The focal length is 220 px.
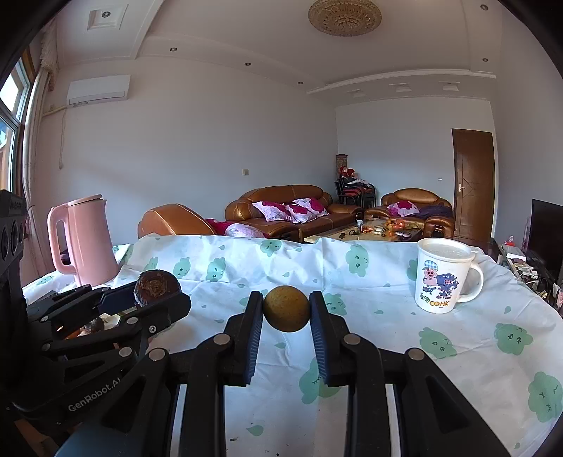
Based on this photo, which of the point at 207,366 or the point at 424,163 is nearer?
the point at 207,366

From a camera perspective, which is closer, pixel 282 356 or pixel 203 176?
pixel 282 356

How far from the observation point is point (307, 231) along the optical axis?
2.583 m

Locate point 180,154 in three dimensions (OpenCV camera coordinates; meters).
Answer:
(-1.273, -1.085, 2.279)

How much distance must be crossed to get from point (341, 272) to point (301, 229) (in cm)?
218.3

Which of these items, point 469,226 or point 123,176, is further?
point 469,226

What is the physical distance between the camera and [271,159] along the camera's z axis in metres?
3.281

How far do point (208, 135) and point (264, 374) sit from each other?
2.934 m

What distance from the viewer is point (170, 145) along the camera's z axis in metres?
2.163

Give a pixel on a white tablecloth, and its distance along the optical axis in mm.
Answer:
[390,325], 253 mm

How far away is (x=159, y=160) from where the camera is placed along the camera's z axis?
210.6cm

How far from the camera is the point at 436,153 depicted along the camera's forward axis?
304.9 centimetres

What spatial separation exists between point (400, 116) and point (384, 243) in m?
4.405

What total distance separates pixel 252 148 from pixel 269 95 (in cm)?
106.0

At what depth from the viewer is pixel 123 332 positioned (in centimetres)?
8.1

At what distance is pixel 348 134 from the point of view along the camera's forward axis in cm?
425.5

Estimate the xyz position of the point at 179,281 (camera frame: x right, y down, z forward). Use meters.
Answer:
(-0.218, 0.081, 0.410)

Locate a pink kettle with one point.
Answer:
(84, 239)

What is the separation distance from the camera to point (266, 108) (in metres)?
3.029
